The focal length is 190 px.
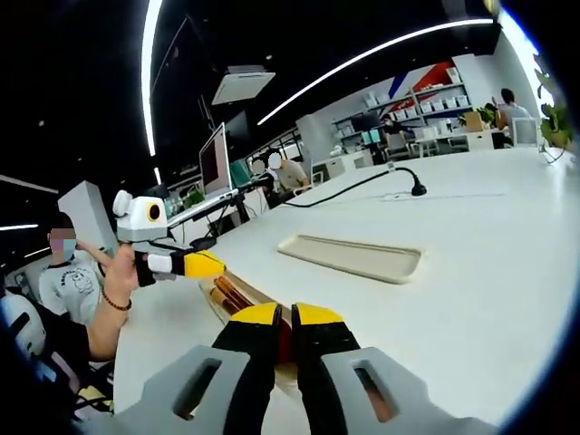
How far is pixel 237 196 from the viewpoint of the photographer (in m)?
0.631

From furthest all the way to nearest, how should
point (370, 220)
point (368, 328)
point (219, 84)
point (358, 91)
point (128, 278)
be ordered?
point (358, 91) → point (219, 84) → point (370, 220) → point (128, 278) → point (368, 328)

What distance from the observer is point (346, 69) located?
10.729 feet

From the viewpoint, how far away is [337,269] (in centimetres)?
22.3

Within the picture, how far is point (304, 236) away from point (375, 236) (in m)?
0.136

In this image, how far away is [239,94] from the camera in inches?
116.04

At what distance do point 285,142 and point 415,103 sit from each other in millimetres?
3880

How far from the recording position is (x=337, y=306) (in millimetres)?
162

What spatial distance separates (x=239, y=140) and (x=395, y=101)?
407.0 centimetres

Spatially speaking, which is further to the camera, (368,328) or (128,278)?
(128,278)

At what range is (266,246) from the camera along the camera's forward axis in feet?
1.249

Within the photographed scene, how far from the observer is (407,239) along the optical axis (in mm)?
215

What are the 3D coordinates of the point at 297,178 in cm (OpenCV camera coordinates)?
(12.7, -46.4, 229.4)

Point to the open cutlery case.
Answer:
[237, 299]

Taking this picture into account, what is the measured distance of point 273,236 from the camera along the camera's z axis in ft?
1.407

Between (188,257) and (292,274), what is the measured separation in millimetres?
135

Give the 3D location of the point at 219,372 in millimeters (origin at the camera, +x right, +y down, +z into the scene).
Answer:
(-22, 50, 43)

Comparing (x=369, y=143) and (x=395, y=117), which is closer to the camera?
(x=369, y=143)
